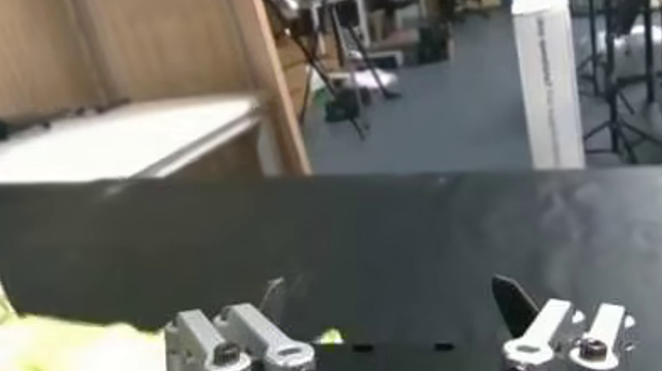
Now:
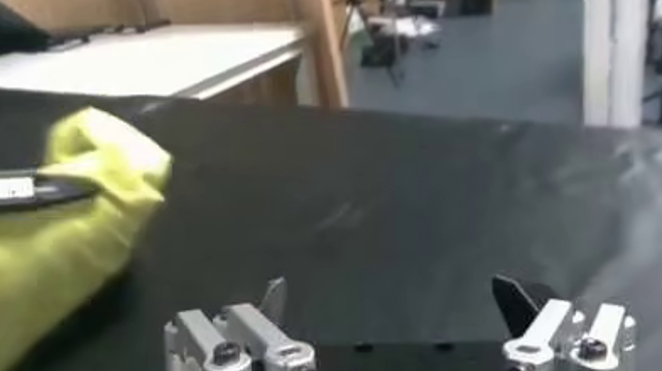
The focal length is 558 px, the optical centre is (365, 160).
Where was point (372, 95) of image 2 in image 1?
[336, 151]
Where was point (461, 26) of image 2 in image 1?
[420, 73]
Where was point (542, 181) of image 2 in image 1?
[476, 228]
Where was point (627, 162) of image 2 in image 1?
[548, 203]
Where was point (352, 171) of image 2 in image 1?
[304, 235]
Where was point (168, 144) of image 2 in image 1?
[132, 225]
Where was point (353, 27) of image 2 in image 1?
[315, 85]
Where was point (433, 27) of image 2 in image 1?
[392, 77]
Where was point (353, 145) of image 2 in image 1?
[305, 210]
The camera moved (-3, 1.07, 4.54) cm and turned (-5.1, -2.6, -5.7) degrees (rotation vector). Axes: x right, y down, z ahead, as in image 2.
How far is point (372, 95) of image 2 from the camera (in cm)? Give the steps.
In image 1: (336, 151)
Lens distortion: small
Without the rotation = (336, 151) rotated by (5.1, 2.6, 5.7) degrees = (365, 100)
Parallax in x = 365 - 372 = -7 px, too small to triangulate
Depth by eye ≈ 345.3 cm
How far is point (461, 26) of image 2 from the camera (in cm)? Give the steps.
In image 1: (420, 73)
Lens distortion: small
Without the rotation = (420, 73) rotated by (5.1, 2.6, 5.7) degrees = (458, 28)
Parallax in x = 458 - 461 = -3 px, too small to triangulate
Depth by eye ≈ 473.5 cm
